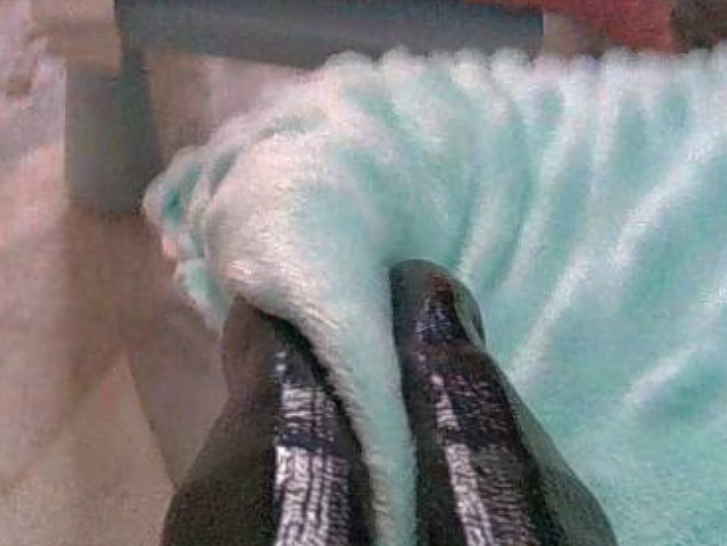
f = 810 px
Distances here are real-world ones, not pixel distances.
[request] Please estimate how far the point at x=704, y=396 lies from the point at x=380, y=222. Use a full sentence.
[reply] A straight line from the point at x=704, y=396 to the point at x=380, y=222 would be 4.6 cm long.
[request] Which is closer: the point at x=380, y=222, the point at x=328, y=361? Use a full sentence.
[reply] Weighing the point at x=380, y=222 against the point at x=328, y=361 for camera distance, the nearer is the point at x=328, y=361.
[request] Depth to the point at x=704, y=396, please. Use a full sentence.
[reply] The z-distance from the camera to the point at x=704, y=396 is 10.3 cm.
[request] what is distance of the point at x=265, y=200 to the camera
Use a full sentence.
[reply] From the look of it, the point at x=265, y=200 is 8.7 cm from the camera.
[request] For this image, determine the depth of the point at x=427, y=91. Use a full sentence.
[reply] Measured from the camera, the point at x=427, y=91 is 13.3 cm away.
